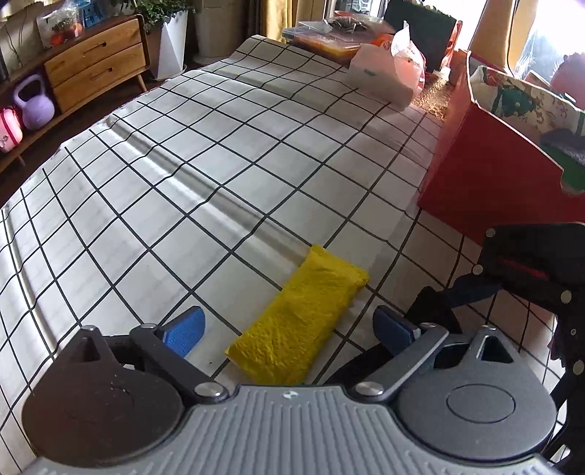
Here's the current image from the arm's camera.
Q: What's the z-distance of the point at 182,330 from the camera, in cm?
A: 11.1 centimetres or so.
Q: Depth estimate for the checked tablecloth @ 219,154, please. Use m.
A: 0.222 metres from the camera.
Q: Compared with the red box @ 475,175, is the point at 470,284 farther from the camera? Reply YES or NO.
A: NO.
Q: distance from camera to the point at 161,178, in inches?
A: I'd estimate 8.0 inches.
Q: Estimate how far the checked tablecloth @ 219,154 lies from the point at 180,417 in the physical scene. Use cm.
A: My estimate is 21.4 centimetres.
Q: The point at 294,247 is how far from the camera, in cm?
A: 17.9 centimetres.
